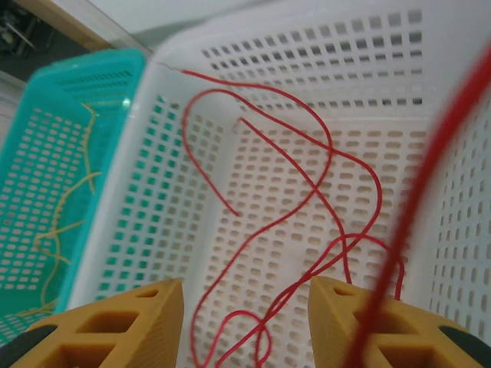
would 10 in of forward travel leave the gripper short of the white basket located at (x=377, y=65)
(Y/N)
N

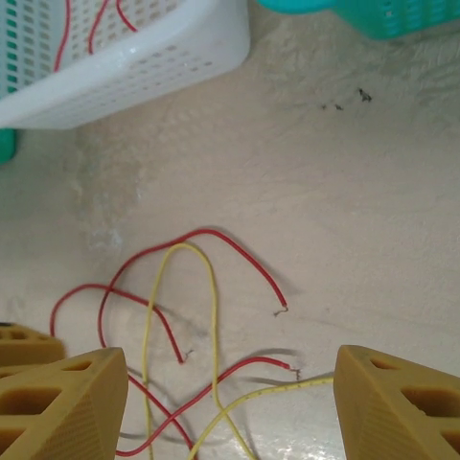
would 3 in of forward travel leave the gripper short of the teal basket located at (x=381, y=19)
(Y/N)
Y

